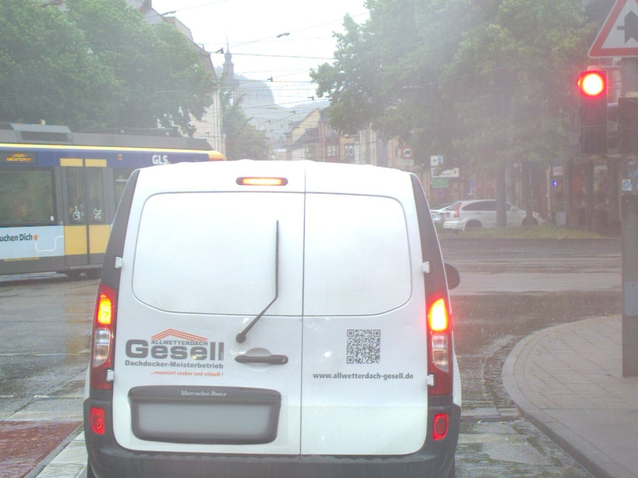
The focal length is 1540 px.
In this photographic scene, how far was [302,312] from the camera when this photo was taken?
269 inches

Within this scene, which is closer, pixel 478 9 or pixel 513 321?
pixel 513 321

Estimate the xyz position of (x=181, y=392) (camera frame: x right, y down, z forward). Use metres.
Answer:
(-0.61, 0.68, 6.87)

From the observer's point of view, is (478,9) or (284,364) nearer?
(284,364)

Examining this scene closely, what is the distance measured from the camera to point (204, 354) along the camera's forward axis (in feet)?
22.5

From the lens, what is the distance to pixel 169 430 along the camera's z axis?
6.89 meters

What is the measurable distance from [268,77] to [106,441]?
1.77 metres

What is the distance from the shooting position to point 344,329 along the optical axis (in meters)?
6.81

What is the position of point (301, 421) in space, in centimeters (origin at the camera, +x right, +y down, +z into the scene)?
(-8, 80, 681)

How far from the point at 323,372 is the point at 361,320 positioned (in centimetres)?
29

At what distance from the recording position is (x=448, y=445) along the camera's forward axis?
6829 millimetres

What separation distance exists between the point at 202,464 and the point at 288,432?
404 millimetres

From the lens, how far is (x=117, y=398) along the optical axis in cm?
690

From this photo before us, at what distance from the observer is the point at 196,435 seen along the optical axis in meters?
6.82

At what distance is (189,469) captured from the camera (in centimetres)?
686

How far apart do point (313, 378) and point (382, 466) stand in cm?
50

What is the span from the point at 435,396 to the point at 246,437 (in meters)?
0.86

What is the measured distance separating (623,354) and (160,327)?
11069 millimetres

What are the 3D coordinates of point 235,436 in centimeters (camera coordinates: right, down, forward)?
(-37, 87, 684)

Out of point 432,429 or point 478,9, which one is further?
point 478,9

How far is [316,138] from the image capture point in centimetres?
690
